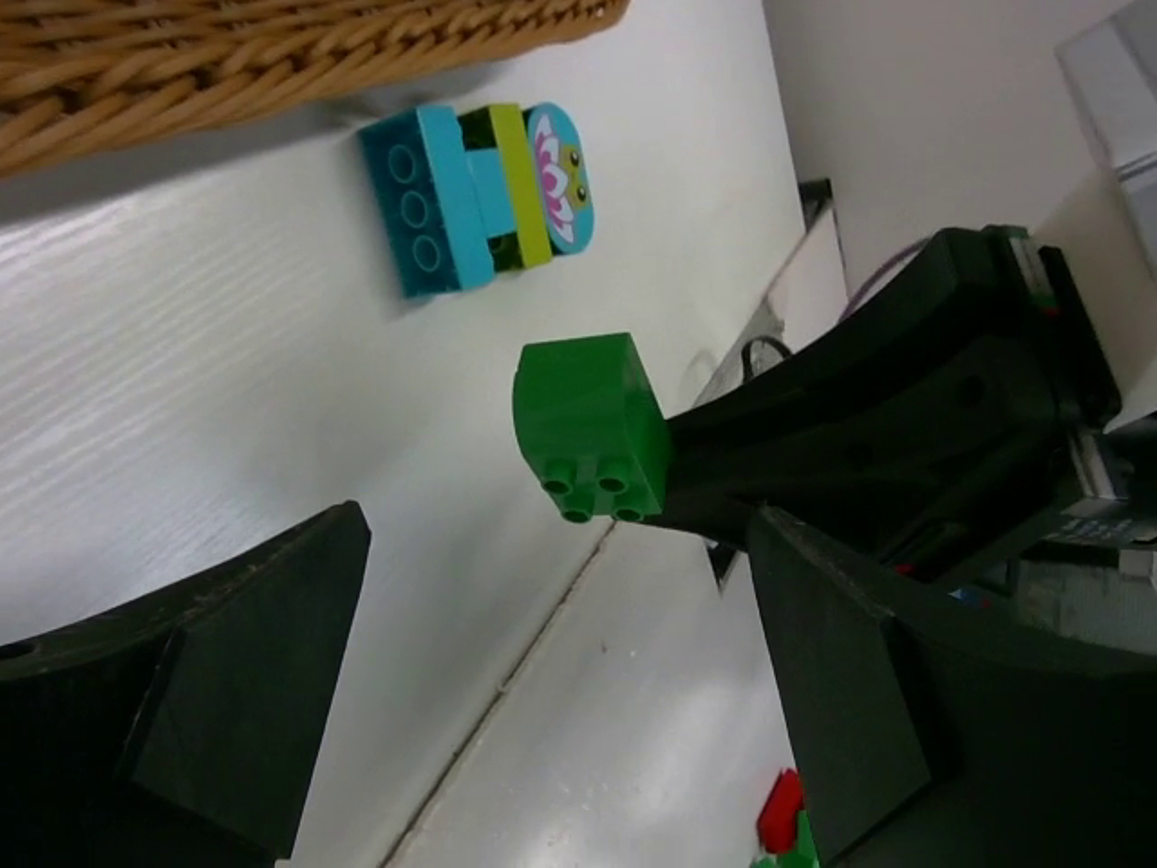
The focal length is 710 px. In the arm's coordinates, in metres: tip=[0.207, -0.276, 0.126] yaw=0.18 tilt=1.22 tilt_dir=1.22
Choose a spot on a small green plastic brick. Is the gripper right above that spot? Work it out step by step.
Small green plastic brick: at (592, 434)
Going straight down, the gripper lands at: (243, 513)
Gap right in the image ~ 0.032 m
Gap up in the image ~ 0.022 m
Image right, in the arm's axes = (cos(yaw), sin(yaw)) = (cos(0.18), sin(0.18)) = (0.984, 0.179)
Image up, in the arm's axes = (-sin(yaw), cos(yaw)) = (-0.179, 0.984)
Move = gap right * image right + gap up * image up = 0.032 * (0.984, 0.179) + 0.022 * (-0.179, 0.984) = (0.028, 0.027) m
Goal = tip + move = (0.207, -0.276) + (0.028, 0.027) = (0.235, -0.249) m
Length of the move = sqrt(0.028**2 + 0.027**2) = 0.039 m
Lined up (within 0.02 m)? 0.039 >= 0.02, so no
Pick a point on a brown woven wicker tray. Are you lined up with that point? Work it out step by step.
Brown woven wicker tray: at (98, 73)
Going straight down, the gripper lands at: (243, 513)
Gap right in the image ~ -0.066 m
Gap up in the image ~ 0.088 m
Image right, in the arm's axes = (cos(yaw), sin(yaw)) = (cos(0.18), sin(0.18)) = (0.984, 0.179)
Image up, in the arm's axes = (-sin(yaw), cos(yaw)) = (-0.179, 0.984)
Move = gap right * image right + gap up * image up = -0.066 * (0.984, 0.179) + 0.088 * (-0.179, 0.984) = (-0.081, 0.075) m
Goal = tip + move = (0.207, -0.276) + (-0.081, 0.075) = (0.126, -0.201) m
Length of the move = sqrt((-0.081)**2 + 0.075**2) = 0.110 m
Lined up (within 0.02 m)? 0.110 >= 0.02, so no
